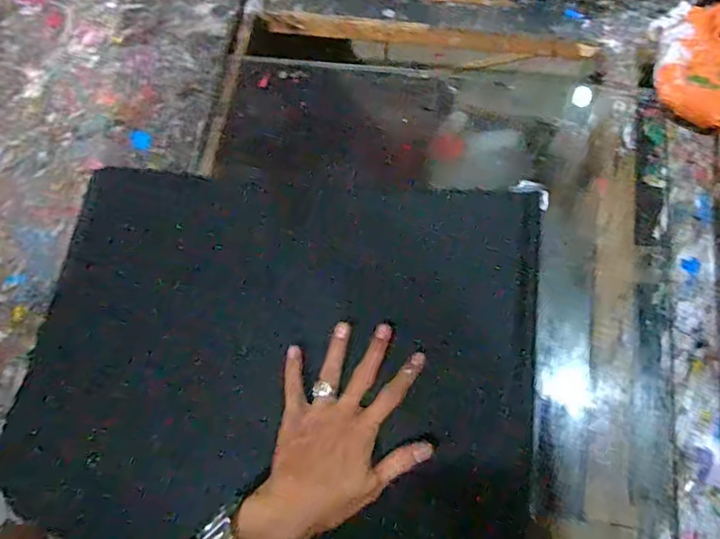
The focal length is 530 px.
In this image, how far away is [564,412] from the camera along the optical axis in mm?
483

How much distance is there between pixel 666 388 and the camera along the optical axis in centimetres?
47.0

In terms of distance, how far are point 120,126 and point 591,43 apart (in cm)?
55.5

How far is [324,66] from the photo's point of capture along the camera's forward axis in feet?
2.10

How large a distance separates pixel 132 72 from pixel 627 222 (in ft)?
1.92

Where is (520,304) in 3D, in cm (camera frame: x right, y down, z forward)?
(16.0, 3.3, 50.9)

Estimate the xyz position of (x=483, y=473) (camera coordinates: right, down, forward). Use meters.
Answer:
(0.116, 0.186, 0.488)

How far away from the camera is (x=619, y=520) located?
45.1cm

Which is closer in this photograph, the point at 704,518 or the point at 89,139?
the point at 704,518

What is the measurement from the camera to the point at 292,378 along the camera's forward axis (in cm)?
50.5

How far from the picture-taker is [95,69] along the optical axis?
659mm

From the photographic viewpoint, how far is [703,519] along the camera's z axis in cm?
43.5

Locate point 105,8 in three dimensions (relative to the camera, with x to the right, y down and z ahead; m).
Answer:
(-0.305, -0.321, 0.673)

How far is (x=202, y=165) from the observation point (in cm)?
61.5

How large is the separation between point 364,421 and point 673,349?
0.30 m

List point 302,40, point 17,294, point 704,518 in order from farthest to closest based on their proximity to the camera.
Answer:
point 302,40 → point 17,294 → point 704,518

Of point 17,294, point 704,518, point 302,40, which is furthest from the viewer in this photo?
point 302,40

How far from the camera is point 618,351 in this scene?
48.7 centimetres

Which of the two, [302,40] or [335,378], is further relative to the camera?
[302,40]

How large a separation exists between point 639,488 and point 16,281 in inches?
25.05

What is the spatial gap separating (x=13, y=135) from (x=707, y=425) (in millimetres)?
781

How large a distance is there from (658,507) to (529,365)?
0.16m

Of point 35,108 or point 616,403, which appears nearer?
point 616,403
